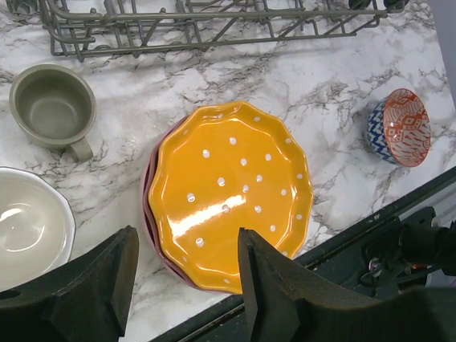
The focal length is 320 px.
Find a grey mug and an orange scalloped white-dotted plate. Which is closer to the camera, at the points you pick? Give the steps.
Grey mug: at (51, 100), depth ~ 29.8 cm
Orange scalloped white-dotted plate: at (232, 172), depth ~ 33.6 cm
Compare the depths: 29.8 < 33.6
Closer: grey mug
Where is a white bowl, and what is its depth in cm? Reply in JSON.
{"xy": [9, 226], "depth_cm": 28.5}
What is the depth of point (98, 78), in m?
0.328
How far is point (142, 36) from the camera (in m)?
0.341
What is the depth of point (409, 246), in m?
0.500
